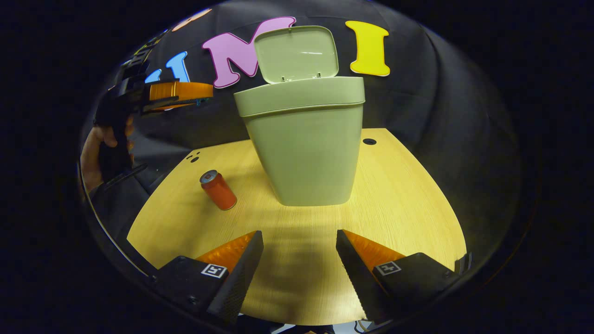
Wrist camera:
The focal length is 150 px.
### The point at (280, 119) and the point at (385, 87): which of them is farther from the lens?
The point at (385, 87)

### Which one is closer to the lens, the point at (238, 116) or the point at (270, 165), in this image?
The point at (270, 165)

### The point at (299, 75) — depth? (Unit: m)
0.296m

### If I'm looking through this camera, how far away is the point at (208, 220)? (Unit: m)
0.346m

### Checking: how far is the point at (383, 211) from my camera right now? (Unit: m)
0.286m

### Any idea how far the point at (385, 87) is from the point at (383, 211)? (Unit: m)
0.499m

